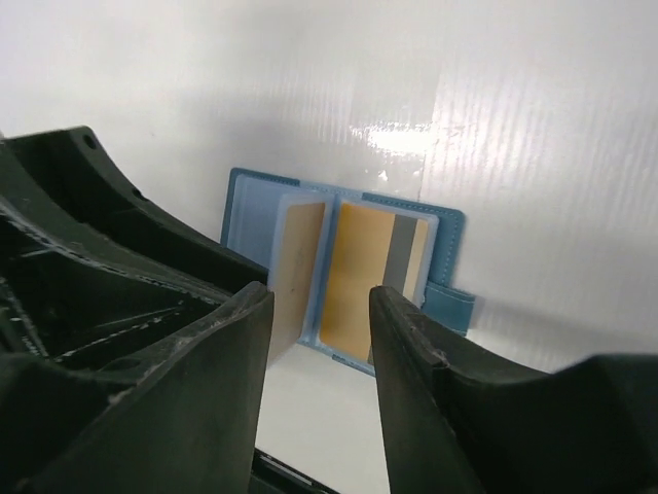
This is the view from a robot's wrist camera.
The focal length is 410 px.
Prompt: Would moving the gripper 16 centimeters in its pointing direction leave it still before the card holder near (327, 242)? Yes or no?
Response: no

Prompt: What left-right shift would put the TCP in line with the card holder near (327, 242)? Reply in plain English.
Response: In the left-right direction, the card holder near (327, 242) is displaced from the claw by 0.3 centimeters to the right.

